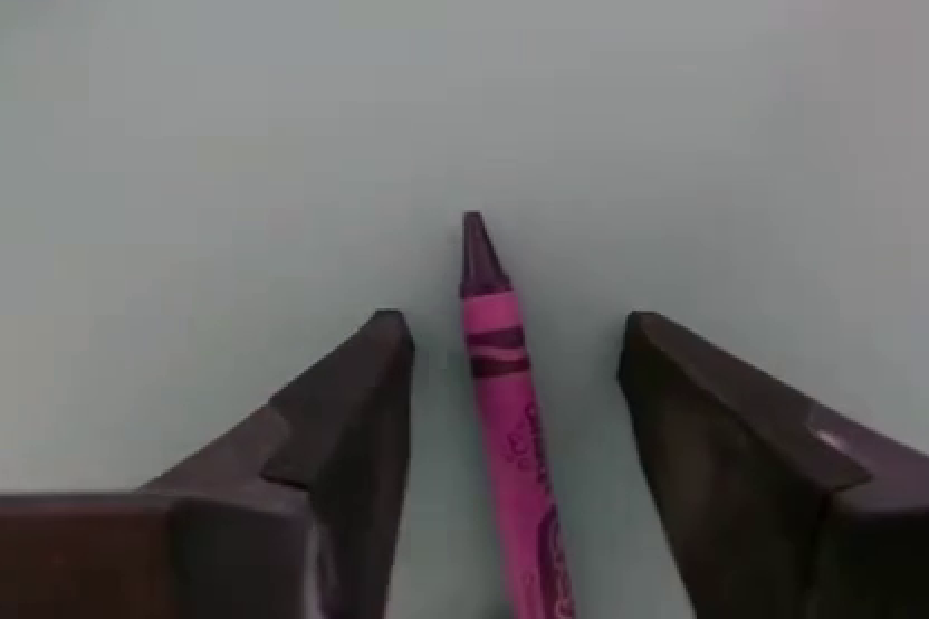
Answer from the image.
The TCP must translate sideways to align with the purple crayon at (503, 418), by 0.003 m left.
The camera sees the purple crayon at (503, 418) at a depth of 0.103 m.
